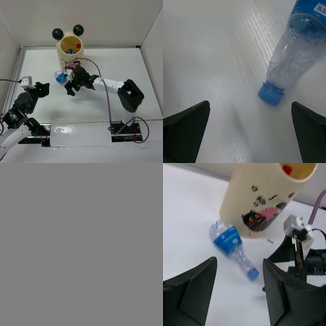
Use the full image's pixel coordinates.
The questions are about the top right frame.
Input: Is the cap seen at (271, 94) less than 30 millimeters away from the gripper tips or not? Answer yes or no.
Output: no
